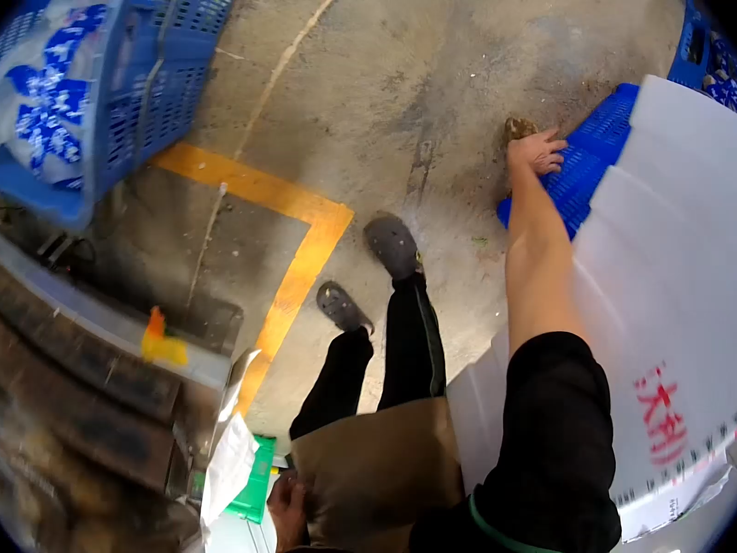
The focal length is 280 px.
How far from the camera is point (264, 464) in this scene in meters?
1.51

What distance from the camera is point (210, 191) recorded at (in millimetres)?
569

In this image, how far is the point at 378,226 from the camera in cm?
66.3

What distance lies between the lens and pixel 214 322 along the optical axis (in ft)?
2.87

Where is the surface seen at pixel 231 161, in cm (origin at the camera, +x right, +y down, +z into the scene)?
(-29.9, -25.6, 53.6)

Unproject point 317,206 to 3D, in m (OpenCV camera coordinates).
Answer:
(-0.116, -0.162, 0.632)

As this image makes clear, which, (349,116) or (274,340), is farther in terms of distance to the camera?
(274,340)

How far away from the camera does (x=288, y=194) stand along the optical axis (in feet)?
2.00

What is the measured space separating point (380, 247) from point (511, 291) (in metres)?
0.45

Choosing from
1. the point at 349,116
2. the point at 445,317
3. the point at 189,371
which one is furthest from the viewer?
the point at 445,317

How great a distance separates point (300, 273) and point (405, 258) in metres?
0.29

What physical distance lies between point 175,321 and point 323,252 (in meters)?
0.66

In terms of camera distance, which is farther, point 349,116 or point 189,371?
point 349,116

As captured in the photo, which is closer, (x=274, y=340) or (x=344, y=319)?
(x=344, y=319)

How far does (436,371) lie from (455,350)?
2.134 ft

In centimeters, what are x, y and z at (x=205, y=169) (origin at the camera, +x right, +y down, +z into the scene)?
(-36.7, -24.4, 53.4)

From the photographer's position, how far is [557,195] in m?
0.48

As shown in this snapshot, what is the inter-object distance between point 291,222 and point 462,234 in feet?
1.44

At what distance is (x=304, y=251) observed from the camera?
2.341 ft

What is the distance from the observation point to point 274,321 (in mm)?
886

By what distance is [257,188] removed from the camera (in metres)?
0.59

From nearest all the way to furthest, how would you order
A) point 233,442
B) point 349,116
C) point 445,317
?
point 349,116 < point 233,442 < point 445,317

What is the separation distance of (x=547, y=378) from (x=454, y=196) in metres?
0.56
